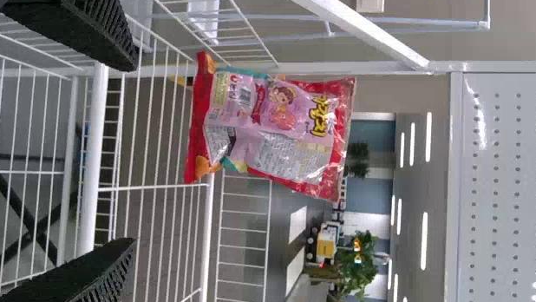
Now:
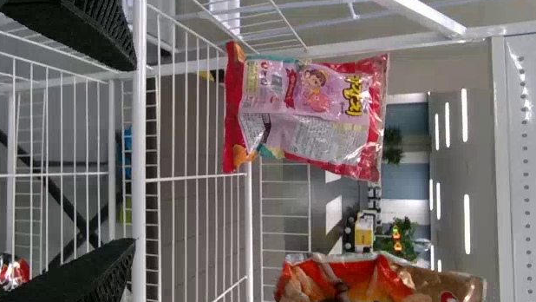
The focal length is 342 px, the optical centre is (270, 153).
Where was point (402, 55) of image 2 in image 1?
[372, 78]
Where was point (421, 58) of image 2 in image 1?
[390, 80]
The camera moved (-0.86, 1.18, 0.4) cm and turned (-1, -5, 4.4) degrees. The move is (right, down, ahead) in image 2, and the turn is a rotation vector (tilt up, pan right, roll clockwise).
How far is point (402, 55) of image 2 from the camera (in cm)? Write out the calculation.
Same point in image 1: (372, 78)
Lens distortion: small
With the camera's turn undone = (372, 78) rotated by (1, 5, -4.4) degrees = (399, 60)
Disparity in y = 60 - 55 = 5 px, too small to triangulate
Depth by eye ~ 146.4 cm
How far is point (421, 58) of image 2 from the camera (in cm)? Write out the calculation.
Same point in image 1: (390, 80)
Lens distortion: small
With the camera's turn undone = (390, 80) rotated by (1, 5, -4.4) degrees = (419, 61)
Disparity in y = 61 - 58 = 3 px, too small to triangulate
Depth by eye ~ 148.0 cm
